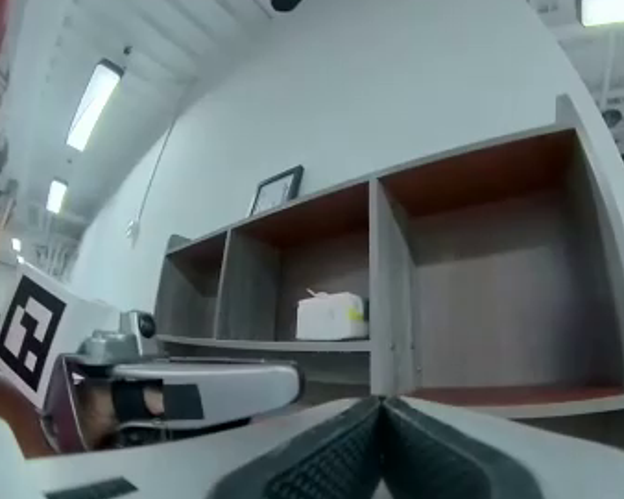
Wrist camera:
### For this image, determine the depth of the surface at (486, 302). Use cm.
32.6

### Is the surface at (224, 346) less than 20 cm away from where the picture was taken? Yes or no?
no

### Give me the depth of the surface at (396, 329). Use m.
0.316

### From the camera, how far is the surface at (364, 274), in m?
0.469

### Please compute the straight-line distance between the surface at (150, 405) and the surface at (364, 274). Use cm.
38.3

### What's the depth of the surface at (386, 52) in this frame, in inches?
26.0

